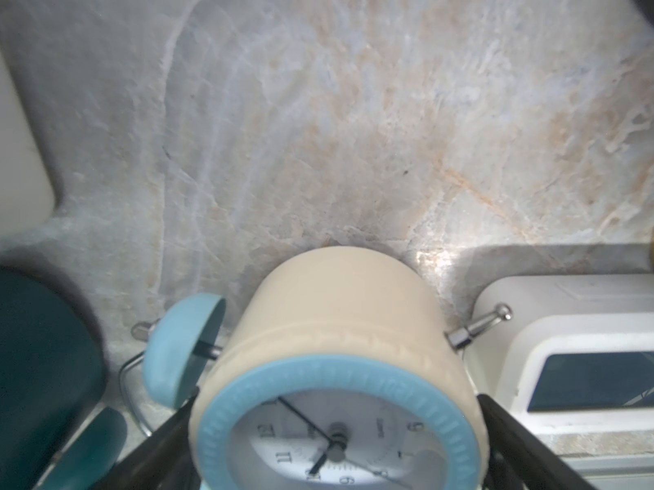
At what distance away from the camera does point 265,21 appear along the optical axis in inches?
3.36

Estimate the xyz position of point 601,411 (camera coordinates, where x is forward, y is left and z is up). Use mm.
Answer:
(97, -106, -60)

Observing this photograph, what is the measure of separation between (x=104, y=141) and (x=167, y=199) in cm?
2.4

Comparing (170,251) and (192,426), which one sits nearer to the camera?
(192,426)

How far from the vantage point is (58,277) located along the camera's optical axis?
0.12 metres

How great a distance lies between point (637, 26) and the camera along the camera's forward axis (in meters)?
0.08

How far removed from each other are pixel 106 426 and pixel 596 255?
0.695 feet

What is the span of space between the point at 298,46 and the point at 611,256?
0.473 feet

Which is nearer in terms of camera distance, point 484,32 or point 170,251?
point 484,32

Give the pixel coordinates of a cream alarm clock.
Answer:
(333, 339)

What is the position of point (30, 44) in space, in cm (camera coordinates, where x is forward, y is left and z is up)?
(9.0, 8.8, 5.6)

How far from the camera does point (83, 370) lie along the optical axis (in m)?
0.12

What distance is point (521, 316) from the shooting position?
0.301ft

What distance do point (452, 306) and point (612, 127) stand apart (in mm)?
83

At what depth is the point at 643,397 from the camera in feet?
0.31

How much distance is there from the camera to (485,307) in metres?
0.11

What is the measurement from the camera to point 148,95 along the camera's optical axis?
0.09m

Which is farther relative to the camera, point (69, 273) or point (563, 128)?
point (69, 273)
